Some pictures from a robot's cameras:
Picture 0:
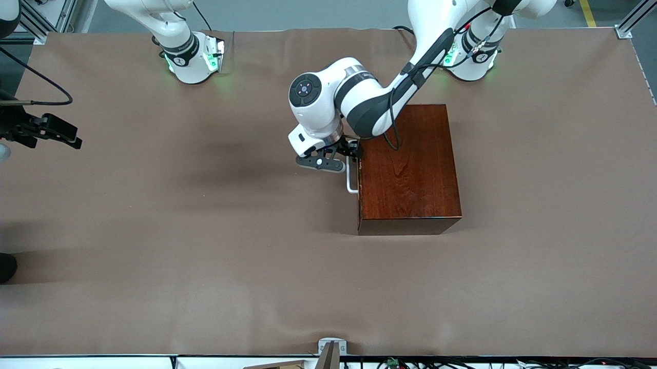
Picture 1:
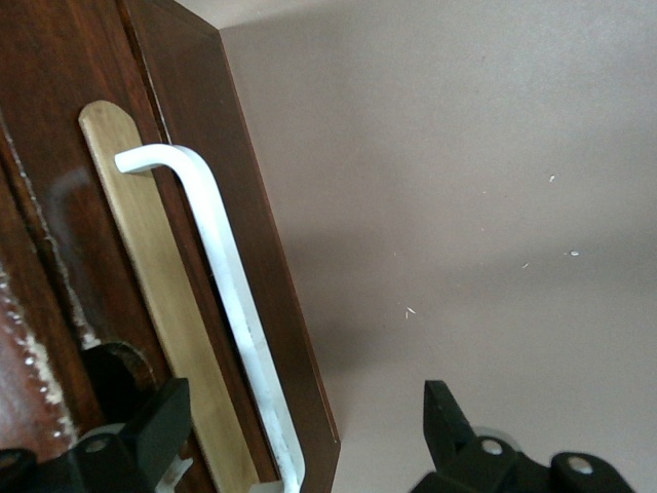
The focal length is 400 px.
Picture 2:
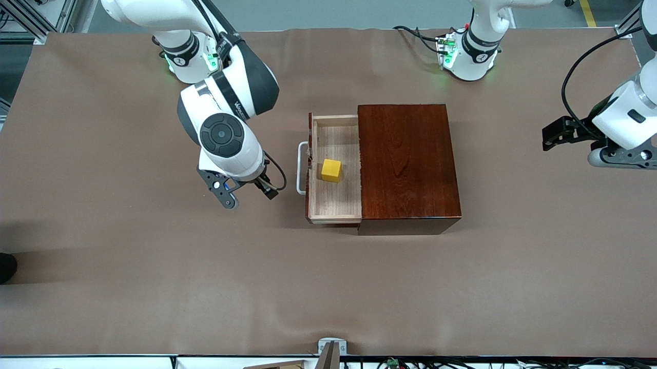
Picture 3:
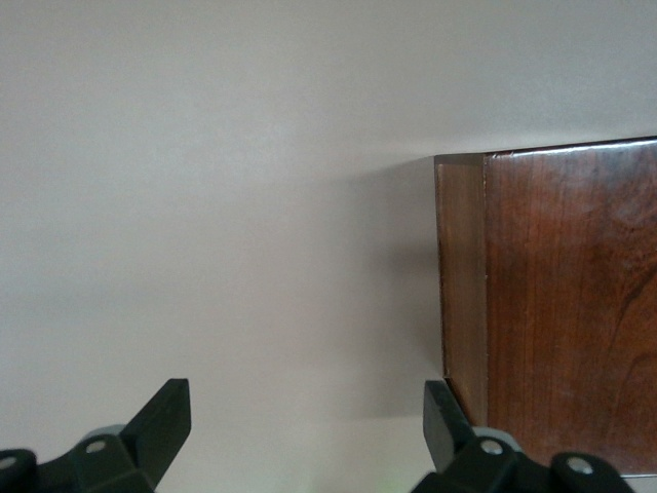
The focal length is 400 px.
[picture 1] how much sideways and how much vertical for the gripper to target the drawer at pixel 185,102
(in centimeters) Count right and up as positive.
[-6.9, 13.7]
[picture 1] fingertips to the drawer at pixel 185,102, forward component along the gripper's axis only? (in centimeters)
6.2
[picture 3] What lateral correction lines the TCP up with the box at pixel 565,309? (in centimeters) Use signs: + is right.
23.0
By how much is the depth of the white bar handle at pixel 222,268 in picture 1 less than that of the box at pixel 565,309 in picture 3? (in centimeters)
22.1
